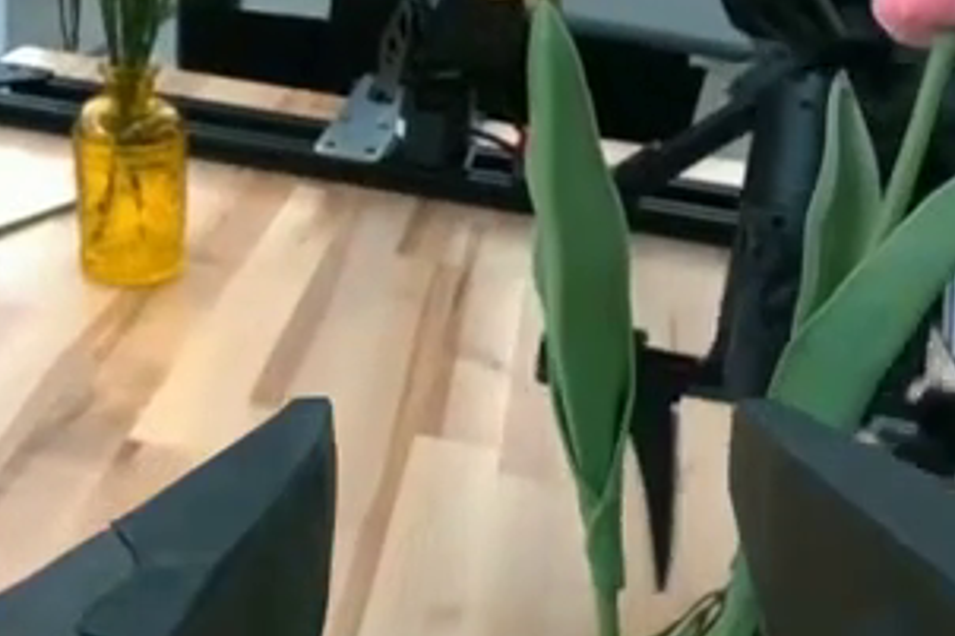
Question: Who is nearer to the camera, the yellow vase or the green stem at (912, 156)? Tell me briefly.
Answer: The green stem, I think.

Question: I need the width of the yellow vase. Tell me briefly.
Answer: Somewhere near 6 centimeters.

Question: What is the longest measurement of the yellow vase? Answer in a sentence.
Answer: It measures roughly 12 centimeters.

